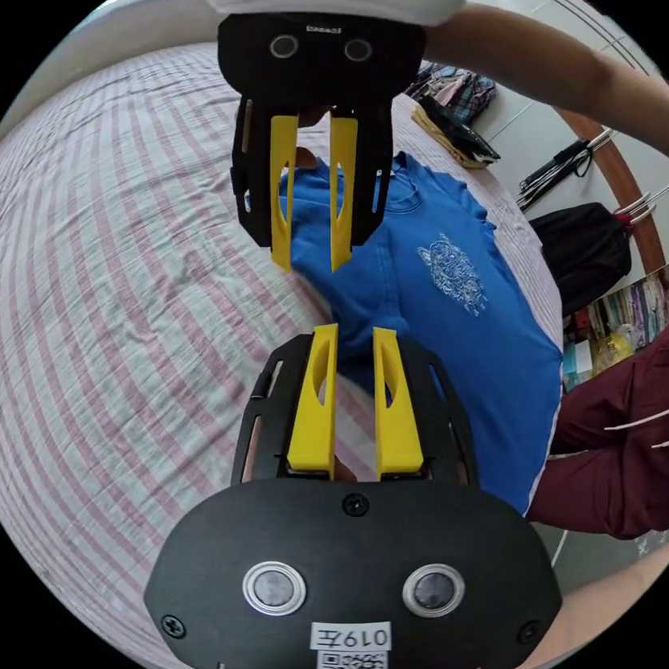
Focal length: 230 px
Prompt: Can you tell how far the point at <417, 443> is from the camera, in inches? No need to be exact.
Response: 3 inches

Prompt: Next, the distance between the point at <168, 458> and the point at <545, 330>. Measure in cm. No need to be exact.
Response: 102 centimeters

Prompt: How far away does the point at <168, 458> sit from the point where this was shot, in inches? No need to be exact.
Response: 7 inches

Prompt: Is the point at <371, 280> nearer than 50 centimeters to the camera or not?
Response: yes

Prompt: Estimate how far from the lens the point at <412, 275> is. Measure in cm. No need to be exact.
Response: 35 centimeters

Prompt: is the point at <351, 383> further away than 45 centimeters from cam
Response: no

